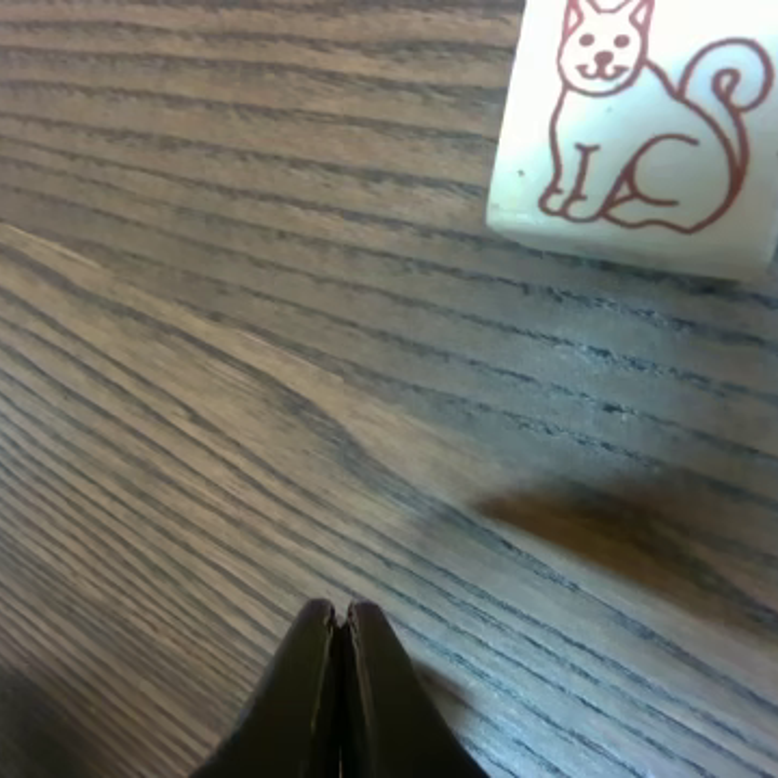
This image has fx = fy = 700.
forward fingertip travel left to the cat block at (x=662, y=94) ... 0.6 cm.
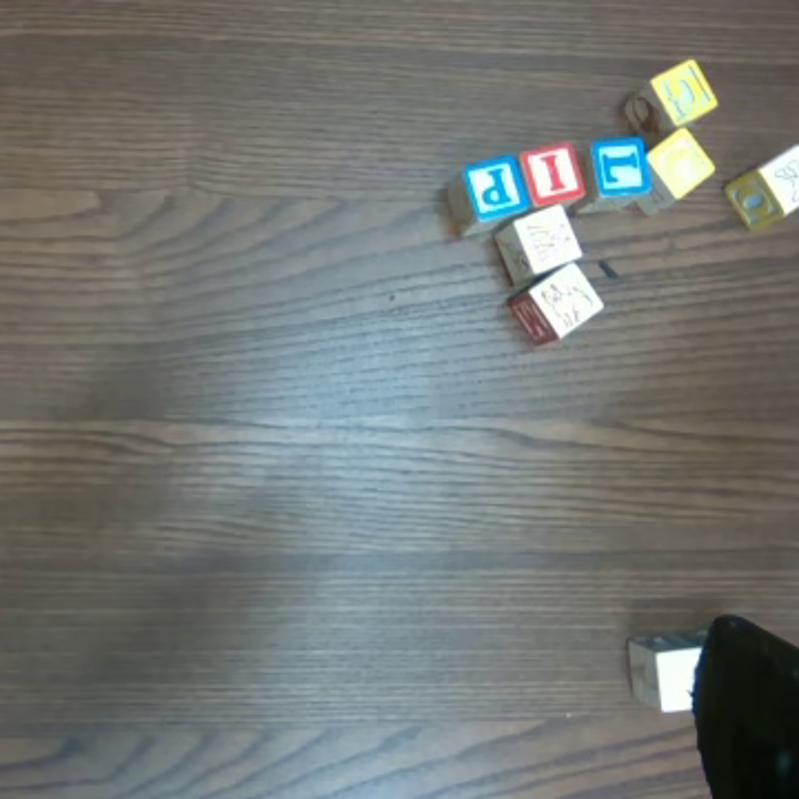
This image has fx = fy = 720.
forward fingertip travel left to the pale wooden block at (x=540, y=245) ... 30.5 cm.
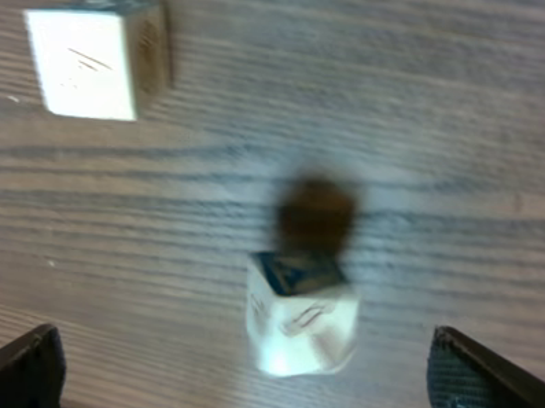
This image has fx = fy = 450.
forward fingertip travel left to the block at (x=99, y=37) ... 5.5 cm.
